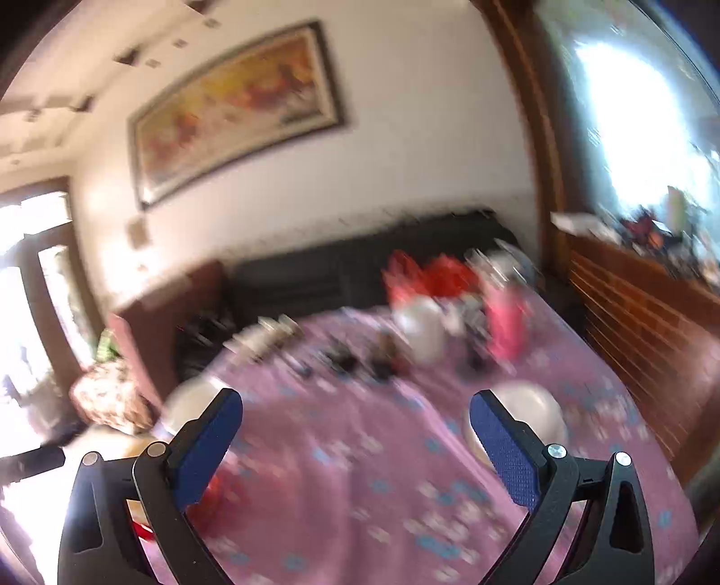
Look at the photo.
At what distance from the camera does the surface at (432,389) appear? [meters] 0.448
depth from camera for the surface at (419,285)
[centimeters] 124.1
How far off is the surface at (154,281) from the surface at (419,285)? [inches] 93.7
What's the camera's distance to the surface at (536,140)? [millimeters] 1139
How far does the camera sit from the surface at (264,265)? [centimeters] 172.9
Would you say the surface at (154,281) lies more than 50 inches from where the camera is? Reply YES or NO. YES
